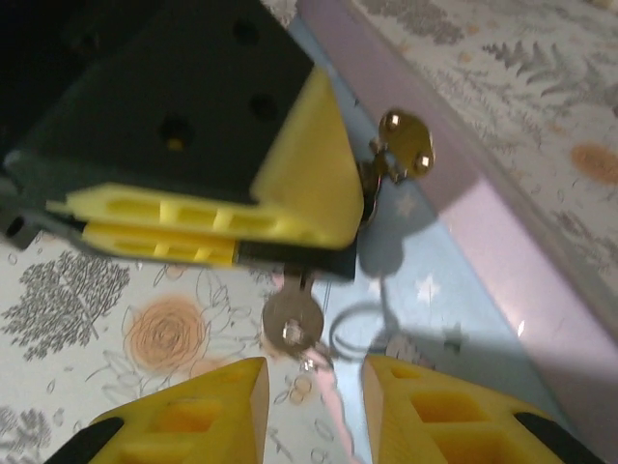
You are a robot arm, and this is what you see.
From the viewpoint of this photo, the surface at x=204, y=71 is 6.6 centimetres away.
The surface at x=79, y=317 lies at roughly 19.8 centimetres from the camera.
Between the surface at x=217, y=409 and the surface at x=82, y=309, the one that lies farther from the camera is the surface at x=82, y=309.
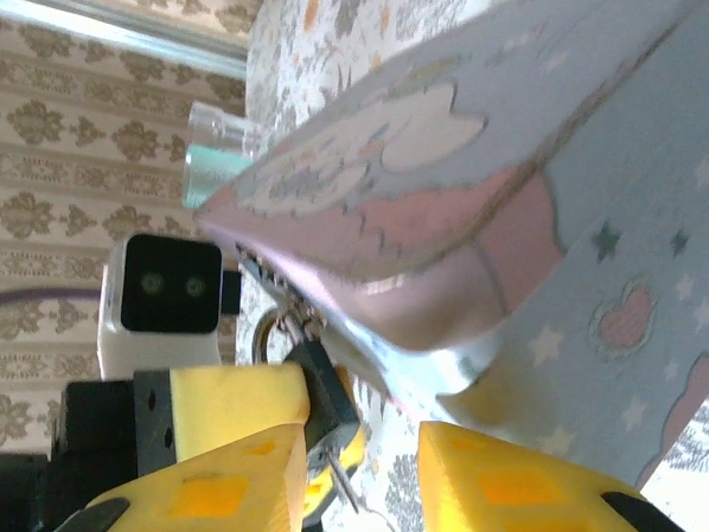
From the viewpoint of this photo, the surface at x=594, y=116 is 7.0 centimetres away.
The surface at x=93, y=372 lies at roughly 66.5 centimetres from the camera.
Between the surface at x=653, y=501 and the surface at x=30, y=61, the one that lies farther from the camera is the surface at x=30, y=61.
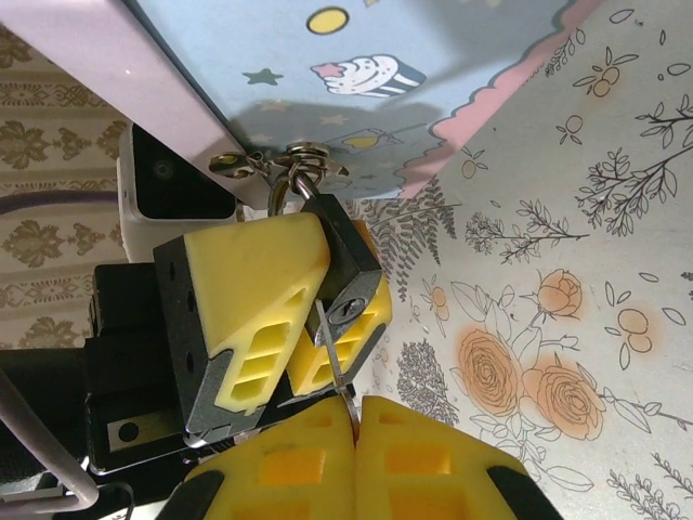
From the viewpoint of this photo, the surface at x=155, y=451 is 14.1 centimetres away.
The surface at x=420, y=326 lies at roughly 23.5 centimetres from the camera.
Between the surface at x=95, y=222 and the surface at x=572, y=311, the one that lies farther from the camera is the surface at x=95, y=222.
